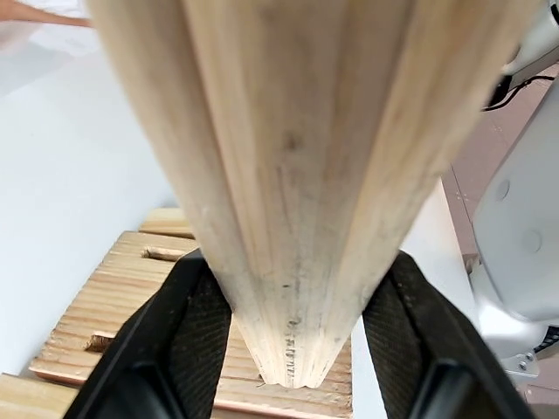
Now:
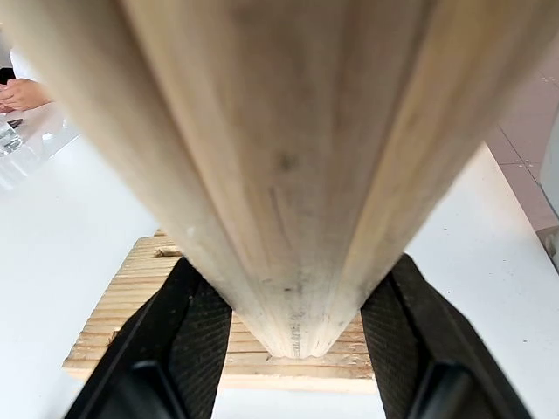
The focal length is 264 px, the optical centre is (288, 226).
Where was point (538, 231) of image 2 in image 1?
[463, 255]
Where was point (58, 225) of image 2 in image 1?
[55, 180]
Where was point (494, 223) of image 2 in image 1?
[435, 242]
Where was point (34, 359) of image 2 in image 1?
[43, 302]
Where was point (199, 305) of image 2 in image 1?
on the gripper
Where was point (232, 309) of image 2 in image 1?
on the gripper
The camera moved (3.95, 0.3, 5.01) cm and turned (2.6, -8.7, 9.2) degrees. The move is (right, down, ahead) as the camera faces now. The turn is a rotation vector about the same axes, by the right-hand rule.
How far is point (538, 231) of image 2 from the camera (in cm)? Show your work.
Match in image 1: (463, 255)
Lens distortion: small
Corrected for the turn = (463, 255) rotated by (-2.6, 8.7, -9.2) degrees = (532, 236)
Disparity in x = 532 − 538 = -6 px, too small to triangulate
Depth by eye ≈ 24.0 cm
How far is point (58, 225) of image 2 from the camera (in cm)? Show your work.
Match in image 1: (55, 180)
Lens distortion: small
Corrected for the turn = (55, 180) rotated by (-2.6, 8.7, -9.2) degrees = (116, 227)
Disparity in x = 116 − 58 = 58 px
Pixels from centre = 116 − 288 = -172 px
Depth = (focal length × move right − pixels from centre × move ahead) / disparity = (264 × 3.95 − (-172) × 5.01) / 58 = (1042.8 − (-861.72)) / 58 = 1904.52 / 58 = 32.8 cm
